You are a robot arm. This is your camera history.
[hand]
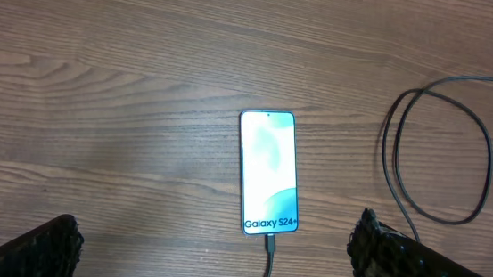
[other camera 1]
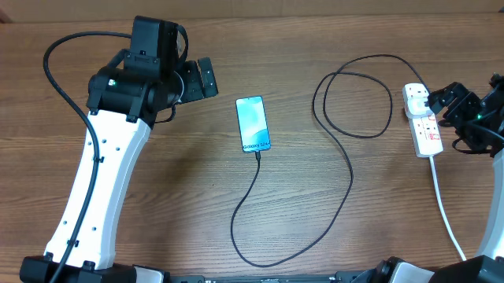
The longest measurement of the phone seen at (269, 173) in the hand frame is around 6.1 inches.
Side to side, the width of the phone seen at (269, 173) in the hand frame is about 2.9 inches.
